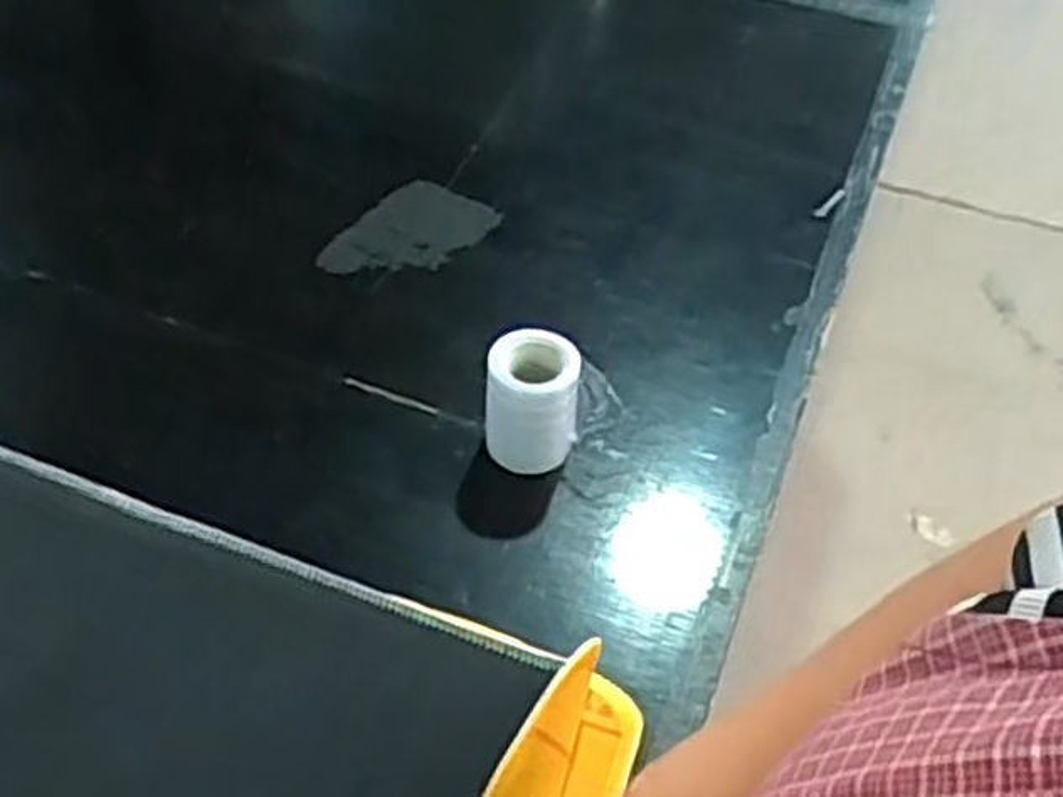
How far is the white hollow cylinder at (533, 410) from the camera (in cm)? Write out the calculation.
Edges: (535, 328), (527, 475)
Physical size ~ 8.3 cm
Size in pixels = sqrt((535 - 527)**2 + (475 - 328)**2) = 147 px
Focal length ~ 1120 px
Distance from the camera = focal length * physical size / size in pixels = 1120 * 8.3 / 147 = 63.2 cm
